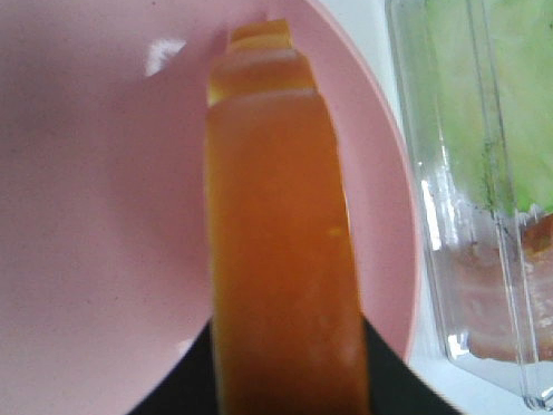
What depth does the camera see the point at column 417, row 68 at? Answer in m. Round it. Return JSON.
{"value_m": 0.24}
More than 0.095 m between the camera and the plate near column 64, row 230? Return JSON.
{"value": true}
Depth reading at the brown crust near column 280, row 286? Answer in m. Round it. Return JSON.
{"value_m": 0.07}
